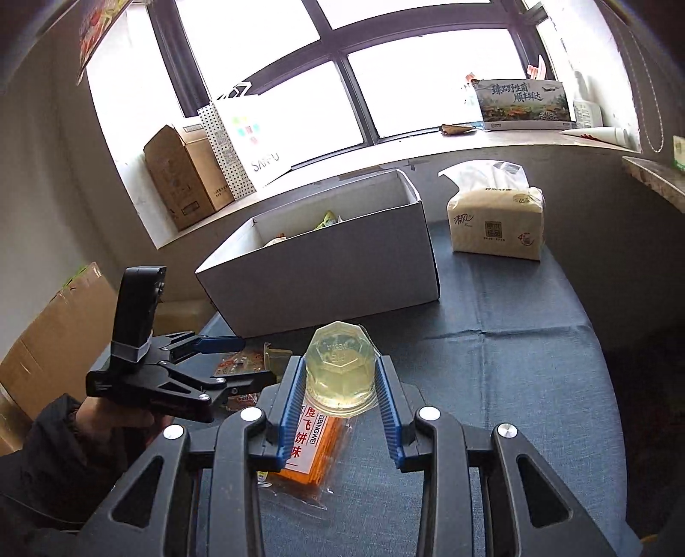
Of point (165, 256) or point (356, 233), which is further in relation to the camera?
point (165, 256)

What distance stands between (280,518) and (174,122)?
1.057 m

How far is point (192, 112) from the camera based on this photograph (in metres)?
0.926

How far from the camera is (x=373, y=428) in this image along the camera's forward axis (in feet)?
0.648

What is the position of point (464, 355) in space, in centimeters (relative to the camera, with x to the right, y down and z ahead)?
(11.8, 5.5, 22.1)

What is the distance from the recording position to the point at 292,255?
28.2cm

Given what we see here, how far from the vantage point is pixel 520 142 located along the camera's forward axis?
339mm

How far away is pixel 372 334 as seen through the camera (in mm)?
290

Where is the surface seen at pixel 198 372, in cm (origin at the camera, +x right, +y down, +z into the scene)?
(-20.8, 11.3, 34.1)

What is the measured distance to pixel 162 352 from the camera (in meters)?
0.205

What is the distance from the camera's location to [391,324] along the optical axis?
0.958 ft

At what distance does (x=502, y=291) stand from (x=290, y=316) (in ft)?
0.865

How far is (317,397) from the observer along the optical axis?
12.2cm

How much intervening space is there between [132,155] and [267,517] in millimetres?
1165

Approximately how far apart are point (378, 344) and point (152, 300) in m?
0.219

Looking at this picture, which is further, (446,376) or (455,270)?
(455,270)

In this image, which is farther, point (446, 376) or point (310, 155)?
point (310, 155)
